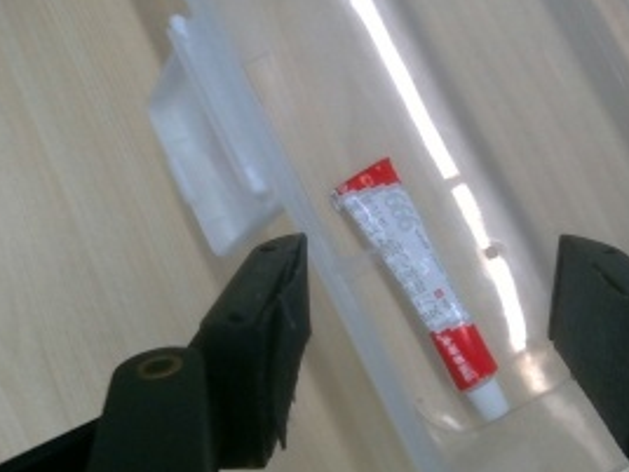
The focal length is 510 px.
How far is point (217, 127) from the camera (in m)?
0.151
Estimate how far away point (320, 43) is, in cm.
25.9
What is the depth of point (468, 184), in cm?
25.5
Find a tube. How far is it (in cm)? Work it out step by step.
Pixel: (372, 198)
Endpoints: (359, 174), (494, 418)
Size in the image = sqrt((494 - 359)^2 + (418 - 174)^2) = 279 px
Physical size: about 13.2 cm
Distance from the camera = focal length * physical size / size in the image = 510 * 13.2 / 279 = 24.1 cm
